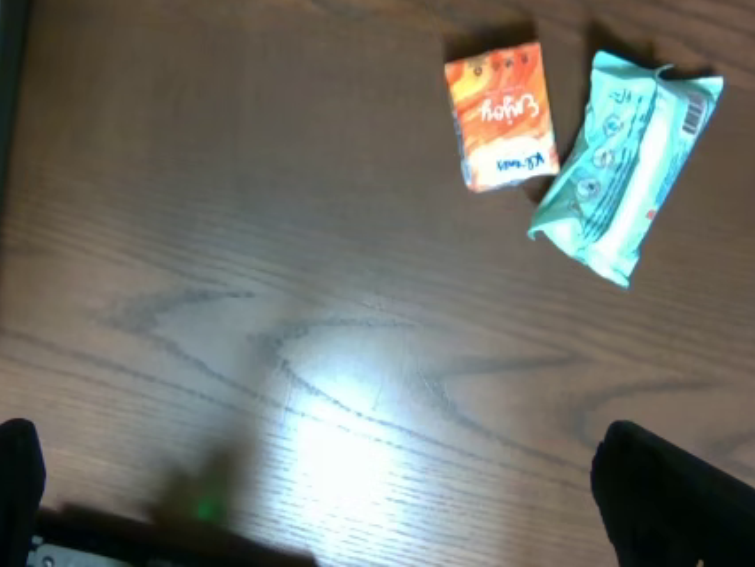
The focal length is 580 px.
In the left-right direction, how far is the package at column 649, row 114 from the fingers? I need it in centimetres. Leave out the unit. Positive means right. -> 18.7
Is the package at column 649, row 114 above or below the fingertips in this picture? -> above
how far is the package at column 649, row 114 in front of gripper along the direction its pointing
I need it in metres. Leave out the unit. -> 0.251
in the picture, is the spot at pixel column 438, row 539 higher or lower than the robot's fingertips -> lower
